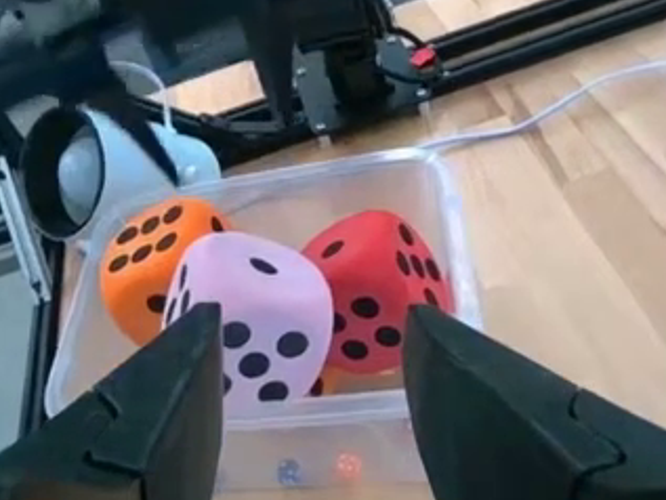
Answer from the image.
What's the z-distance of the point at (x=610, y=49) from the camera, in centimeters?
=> 70.9 cm
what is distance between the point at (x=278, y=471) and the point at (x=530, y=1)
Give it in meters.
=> 0.596 m
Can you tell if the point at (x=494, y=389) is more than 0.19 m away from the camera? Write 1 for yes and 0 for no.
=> 0
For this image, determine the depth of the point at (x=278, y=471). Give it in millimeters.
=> 456 mm
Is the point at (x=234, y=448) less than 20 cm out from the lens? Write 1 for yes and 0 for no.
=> 0
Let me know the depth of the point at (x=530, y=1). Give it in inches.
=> 30.9 in
